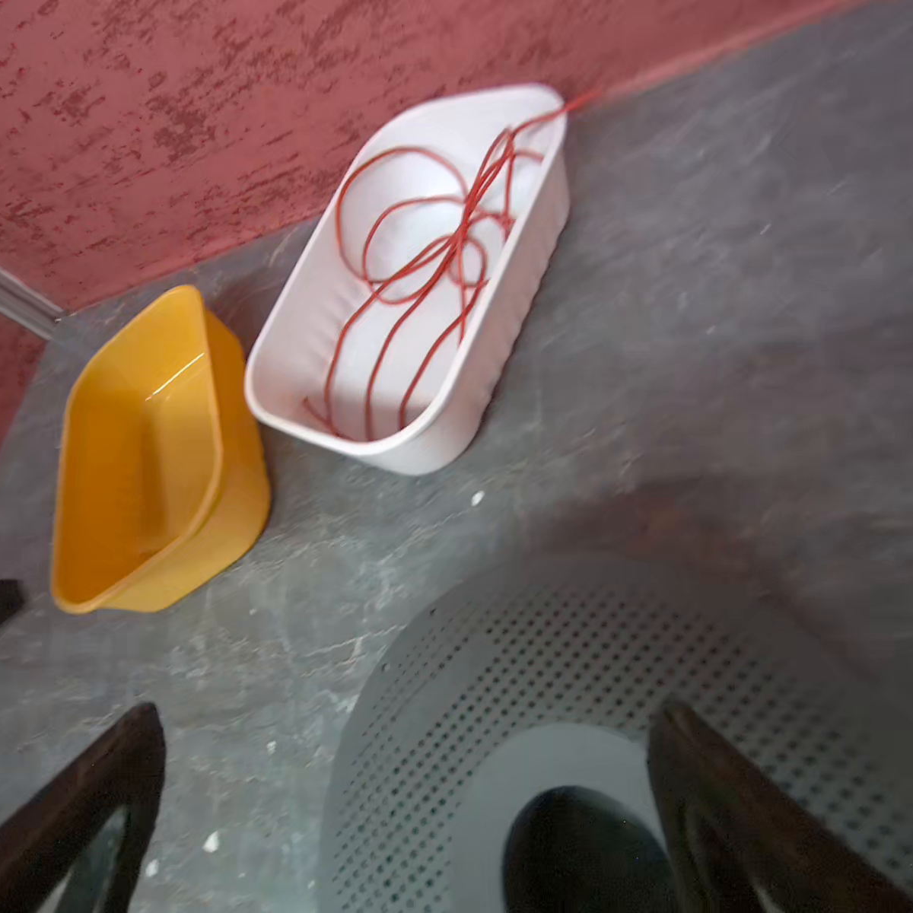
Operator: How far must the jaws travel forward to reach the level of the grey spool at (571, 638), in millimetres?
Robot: 73 millimetres
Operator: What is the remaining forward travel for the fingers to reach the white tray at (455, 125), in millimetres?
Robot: 356 millimetres
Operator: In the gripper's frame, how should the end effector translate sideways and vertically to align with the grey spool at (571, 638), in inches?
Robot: 2.5 inches to the right and 2.2 inches down
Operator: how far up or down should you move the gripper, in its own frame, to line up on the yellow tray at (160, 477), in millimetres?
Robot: 144 millimetres down
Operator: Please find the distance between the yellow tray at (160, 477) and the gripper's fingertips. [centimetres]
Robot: 42.1 centimetres
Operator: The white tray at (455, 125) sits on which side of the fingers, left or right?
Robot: right
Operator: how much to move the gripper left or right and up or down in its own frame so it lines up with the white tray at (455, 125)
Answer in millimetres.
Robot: 45 millimetres to the right and 112 millimetres up
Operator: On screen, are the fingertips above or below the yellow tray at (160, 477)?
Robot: below
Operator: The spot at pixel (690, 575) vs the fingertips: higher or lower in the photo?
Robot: higher
